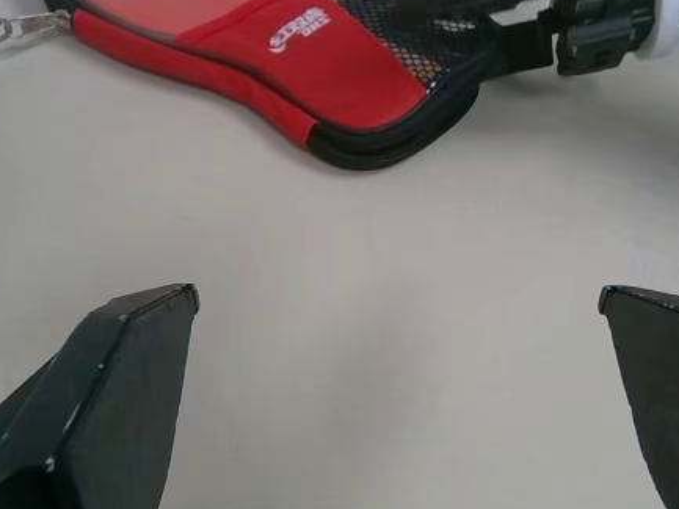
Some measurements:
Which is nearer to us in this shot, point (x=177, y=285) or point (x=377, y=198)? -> Point (x=177, y=285).
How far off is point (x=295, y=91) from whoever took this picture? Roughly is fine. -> 285 millimetres.
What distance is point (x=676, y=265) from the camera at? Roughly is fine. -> 261 millimetres.
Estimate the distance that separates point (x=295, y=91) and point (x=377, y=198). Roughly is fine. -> 64 millimetres.
